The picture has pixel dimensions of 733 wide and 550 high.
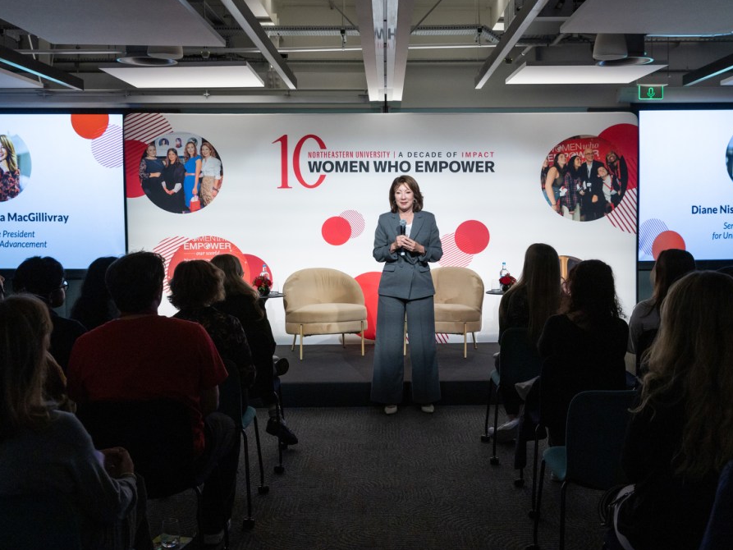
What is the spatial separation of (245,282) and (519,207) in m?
4.43

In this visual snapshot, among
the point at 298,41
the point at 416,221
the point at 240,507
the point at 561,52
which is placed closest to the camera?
the point at 240,507

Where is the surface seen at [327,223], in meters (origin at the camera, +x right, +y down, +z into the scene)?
(-0.44, -0.58, 7.48)

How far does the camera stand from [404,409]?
5203mm

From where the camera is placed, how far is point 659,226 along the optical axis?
295 inches

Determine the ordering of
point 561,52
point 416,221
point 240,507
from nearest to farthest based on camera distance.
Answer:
point 240,507, point 416,221, point 561,52

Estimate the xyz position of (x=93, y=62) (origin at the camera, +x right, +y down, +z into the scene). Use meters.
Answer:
(-3.23, -2.51, 7.82)

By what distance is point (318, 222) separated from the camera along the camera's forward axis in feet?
24.6

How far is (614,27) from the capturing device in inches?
188

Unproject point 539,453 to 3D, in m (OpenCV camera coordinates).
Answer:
(1.11, 1.14, 4.21)

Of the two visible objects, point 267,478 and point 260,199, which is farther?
point 260,199

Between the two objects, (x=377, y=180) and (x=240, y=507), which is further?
(x=377, y=180)

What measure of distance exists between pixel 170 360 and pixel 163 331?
4.2 inches

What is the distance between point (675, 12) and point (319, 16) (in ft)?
14.2

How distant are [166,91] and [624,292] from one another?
5.82 meters

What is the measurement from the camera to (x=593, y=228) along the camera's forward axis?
7.47 metres

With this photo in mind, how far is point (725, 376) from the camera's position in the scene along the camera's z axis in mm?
1653

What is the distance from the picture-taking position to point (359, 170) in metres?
7.47

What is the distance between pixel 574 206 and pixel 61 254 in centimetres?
586

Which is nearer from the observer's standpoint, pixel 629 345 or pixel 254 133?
pixel 629 345

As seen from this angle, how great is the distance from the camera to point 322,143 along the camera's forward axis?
745 centimetres

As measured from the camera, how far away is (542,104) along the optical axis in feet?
25.8

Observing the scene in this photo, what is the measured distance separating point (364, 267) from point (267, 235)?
3.84 ft
